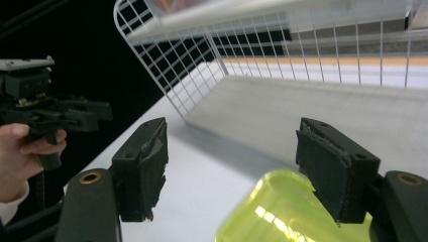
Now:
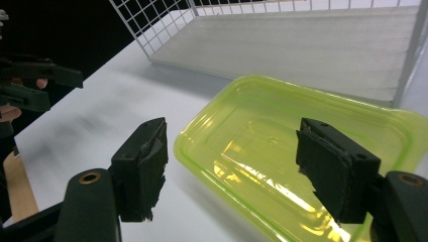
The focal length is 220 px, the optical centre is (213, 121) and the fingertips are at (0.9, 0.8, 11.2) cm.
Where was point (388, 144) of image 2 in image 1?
out of view
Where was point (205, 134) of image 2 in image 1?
[242, 236]
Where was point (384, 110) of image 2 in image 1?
out of view
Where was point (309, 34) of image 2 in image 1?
[341, 113]
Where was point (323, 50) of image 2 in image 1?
[357, 135]
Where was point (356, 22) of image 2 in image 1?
[390, 104]
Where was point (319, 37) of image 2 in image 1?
[351, 118]
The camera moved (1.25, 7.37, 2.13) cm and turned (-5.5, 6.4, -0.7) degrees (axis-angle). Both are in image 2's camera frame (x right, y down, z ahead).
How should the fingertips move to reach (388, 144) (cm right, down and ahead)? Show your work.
Match in image 1: out of view, so can't triangulate
Depth by eye ≈ 13.2 cm
Right of the camera = (x - centre x) · depth / focal length = (388 - 213) · 13.2 / 220 = 10.5 cm
Down from the camera = (y - centre y) · depth / focal length = (144 - 121) · 13.2 / 220 = 1.4 cm
Offset = (right, down, depth) - fingertips = (10.5, 1.4, 13.2) - (0.9, 0.8, 11.2) = (9.6, 0.6, 2.0) cm
Would the fingertips close on that exact spot? no
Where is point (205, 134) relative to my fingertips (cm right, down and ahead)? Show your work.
Match in image 1: (242, 236)
Lens distortion: small
With the camera's turn undone = (242, 236) rotated by (5.5, -6.4, 0.7) degrees = (215, 210)
Parallax in y = 210 - 134 = 76 px
Pixels from centre = 210 - 121 = 89 px
Depth = (focal length · move down - pixels from centre · move ahead) / parallax = (220 · 7.37 - 89 · 2.13) / 76 = (1621.4 - 189.57) / 76 = 1431.83 / 76 = 18.8 cm
Right of the camera = (x - centre x) · depth / focal length = (205 - 213) · 18.8 / 220 = -0.7 cm
Down from the camera = (y - centre y) · depth / focal length = (134 - 121) · 18.8 / 220 = 1.1 cm
Offset = (right, down, depth) - fingertips = (-0.7, 1.1, 18.8) - (0.9, 0.8, 11.2) = (-1.6, 0.3, 7.6) cm
Would the fingertips close on that exact spot? no
